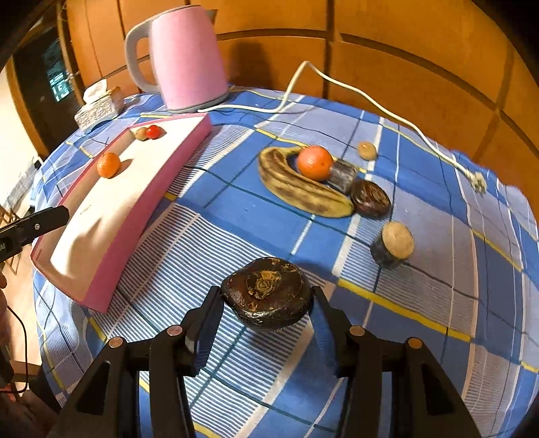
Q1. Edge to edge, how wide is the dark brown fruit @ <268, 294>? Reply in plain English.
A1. The dark brown fruit @ <268, 294> has a width of 43 mm.

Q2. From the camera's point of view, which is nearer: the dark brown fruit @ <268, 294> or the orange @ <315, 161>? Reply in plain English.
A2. In the depth comparison of the dark brown fruit @ <268, 294> and the orange @ <315, 161>, the closer one is the dark brown fruit.

